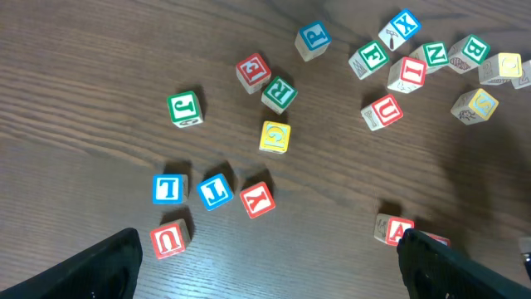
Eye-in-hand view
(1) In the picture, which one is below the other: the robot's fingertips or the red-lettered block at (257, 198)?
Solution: The robot's fingertips.
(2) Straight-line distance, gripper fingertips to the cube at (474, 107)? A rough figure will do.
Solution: About 34 cm.
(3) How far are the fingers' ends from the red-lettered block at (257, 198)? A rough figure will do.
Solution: About 19 cm.
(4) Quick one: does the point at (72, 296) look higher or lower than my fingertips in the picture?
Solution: Lower.
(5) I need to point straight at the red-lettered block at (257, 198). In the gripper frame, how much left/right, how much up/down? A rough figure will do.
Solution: 1 cm to the left and 10 cm down.
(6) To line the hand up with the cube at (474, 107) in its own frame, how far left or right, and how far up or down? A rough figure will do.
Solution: 25 cm to the right and 2 cm down.
